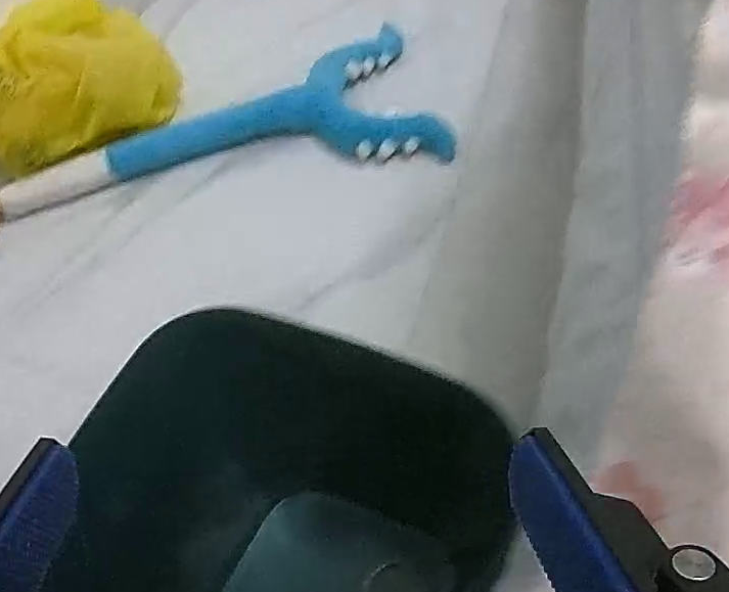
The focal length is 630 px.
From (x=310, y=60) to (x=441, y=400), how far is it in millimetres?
749

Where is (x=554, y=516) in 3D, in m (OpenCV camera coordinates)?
(0.032, 0.036, 0.096)

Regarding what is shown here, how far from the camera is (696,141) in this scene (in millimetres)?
190

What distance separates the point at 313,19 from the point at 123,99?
38.0 centimetres

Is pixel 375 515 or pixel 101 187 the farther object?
pixel 101 187

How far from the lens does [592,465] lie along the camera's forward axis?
0.588ft

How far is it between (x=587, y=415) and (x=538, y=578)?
6.2 cm

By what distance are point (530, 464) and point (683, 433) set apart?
0.06m

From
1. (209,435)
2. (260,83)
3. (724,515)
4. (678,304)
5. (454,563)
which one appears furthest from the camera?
(260,83)

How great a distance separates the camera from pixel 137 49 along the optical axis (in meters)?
0.81

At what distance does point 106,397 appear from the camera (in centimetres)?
31.9

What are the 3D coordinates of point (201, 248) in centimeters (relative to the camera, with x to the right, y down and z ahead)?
(-19.5, -5.6, 74.0)

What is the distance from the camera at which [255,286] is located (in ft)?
2.30

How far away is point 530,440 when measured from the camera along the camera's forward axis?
0.11 meters

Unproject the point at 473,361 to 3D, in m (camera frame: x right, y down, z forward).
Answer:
(0.110, 0.065, 0.623)

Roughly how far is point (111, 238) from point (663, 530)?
0.76 meters

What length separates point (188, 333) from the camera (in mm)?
345

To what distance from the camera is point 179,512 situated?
42.5 cm

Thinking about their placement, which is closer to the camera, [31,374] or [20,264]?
[31,374]

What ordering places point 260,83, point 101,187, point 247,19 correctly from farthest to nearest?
point 247,19, point 260,83, point 101,187

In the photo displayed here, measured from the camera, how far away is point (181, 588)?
45.7 cm

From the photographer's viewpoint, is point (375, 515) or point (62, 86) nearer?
point (375, 515)

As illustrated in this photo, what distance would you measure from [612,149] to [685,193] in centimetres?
11.6
